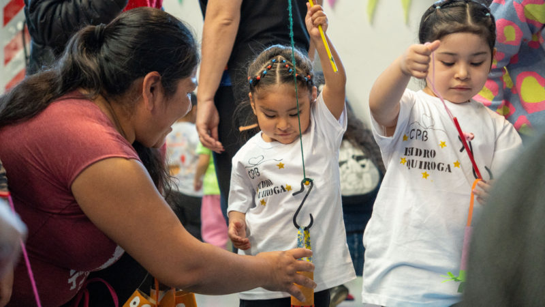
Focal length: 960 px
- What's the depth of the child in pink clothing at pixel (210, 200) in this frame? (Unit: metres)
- Its depth is about 3.47 m.
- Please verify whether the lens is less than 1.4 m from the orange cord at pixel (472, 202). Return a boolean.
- False
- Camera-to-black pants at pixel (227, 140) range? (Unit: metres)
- Maybe 2.19 m.
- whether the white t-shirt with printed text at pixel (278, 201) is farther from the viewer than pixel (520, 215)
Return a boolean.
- True
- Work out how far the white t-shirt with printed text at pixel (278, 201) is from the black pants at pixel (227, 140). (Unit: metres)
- 0.24 m
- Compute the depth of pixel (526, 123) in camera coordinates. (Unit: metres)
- The camera is 2.07 m from pixel (526, 123).
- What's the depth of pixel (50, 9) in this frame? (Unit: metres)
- Somewhere near 2.23 m.
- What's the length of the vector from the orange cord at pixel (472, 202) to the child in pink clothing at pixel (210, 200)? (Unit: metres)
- That's roughly 1.64 m.
